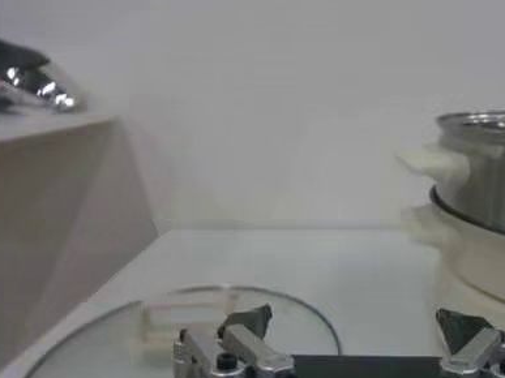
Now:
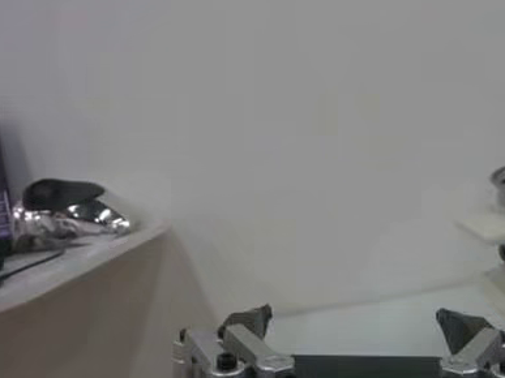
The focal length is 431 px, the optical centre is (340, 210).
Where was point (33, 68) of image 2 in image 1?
out of view
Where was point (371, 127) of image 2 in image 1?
[343, 52]
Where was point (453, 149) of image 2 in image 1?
[419, 92]
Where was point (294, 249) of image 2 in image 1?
[244, 163]
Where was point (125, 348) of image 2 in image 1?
[56, 232]
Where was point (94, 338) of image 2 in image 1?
[24, 216]
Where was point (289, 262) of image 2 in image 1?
[236, 175]
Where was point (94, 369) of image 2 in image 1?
[21, 247]
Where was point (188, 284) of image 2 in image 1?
[130, 178]
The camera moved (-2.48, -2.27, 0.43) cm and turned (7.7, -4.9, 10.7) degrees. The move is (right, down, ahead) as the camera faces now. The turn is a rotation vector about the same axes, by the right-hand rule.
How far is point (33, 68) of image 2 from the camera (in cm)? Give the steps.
Same point in image 1: out of view, so can't triangulate
Estimated depth ≈ 69.8 cm
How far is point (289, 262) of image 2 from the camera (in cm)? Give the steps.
Same point in image 1: (236, 175)
Lens distortion: small
Without the rotation = (236, 175) rotated by (-7.7, 4.9, -10.7) degrees = (275, 249)
Shift in x = 275 - 289 = -14 px
Pixels from centre = 275 - 340 = -65 px
Depth = (focal length * move right - pixels from centre * move ahead) / shift = (431 * (-2.48) - (-65) * 0.43) / (-14) = (-1068.88 - (-27.95)) / (-14) = -1040.93 / (-14) = 74.4 cm
